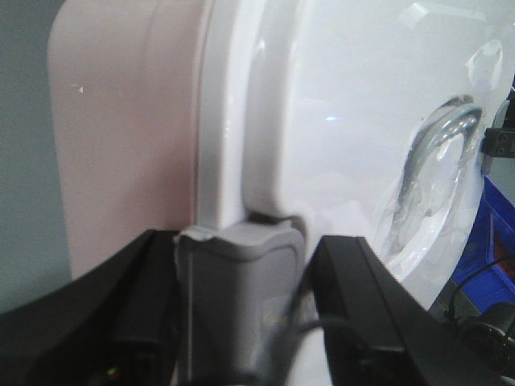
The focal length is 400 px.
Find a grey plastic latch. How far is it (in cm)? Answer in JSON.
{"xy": [240, 271], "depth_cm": 9.0}
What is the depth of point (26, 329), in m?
0.07
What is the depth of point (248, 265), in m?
0.09
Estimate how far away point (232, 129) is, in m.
0.09
